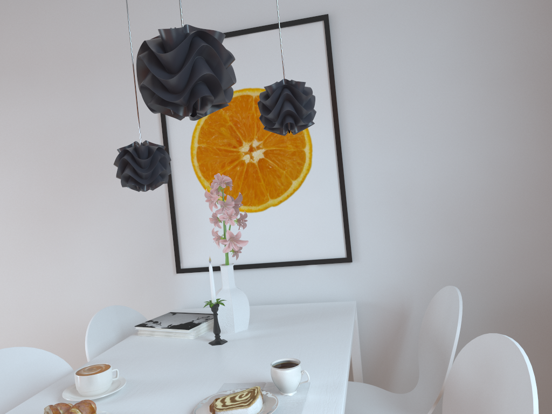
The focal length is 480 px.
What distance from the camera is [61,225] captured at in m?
2.34

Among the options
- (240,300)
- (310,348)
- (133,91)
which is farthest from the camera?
(133,91)

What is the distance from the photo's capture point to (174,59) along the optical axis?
1335 millimetres

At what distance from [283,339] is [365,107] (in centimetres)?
102

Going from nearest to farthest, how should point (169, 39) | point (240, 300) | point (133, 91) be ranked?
point (169, 39), point (240, 300), point (133, 91)

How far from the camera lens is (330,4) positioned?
202cm

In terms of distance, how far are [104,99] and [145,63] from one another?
0.95 meters

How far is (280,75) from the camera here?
2.07 m

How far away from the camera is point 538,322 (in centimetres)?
188

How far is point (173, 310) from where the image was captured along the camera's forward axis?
217cm

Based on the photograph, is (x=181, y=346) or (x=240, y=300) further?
(x=240, y=300)

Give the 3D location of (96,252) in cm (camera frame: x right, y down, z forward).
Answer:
(-80, 25, 231)

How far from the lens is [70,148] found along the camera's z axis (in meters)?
2.32

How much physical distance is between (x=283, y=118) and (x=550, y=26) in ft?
4.07

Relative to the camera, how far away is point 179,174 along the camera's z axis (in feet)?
7.18

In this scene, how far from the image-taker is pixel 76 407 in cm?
104

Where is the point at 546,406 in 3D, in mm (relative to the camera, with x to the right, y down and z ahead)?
(1127, 808, 1887)

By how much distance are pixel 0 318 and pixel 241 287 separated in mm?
1292

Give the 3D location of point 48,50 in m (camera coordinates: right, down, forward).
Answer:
(-1.04, -0.73, 2.33)

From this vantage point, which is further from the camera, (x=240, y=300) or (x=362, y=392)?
(x=362, y=392)

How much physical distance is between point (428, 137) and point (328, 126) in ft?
1.35

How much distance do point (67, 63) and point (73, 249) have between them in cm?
90
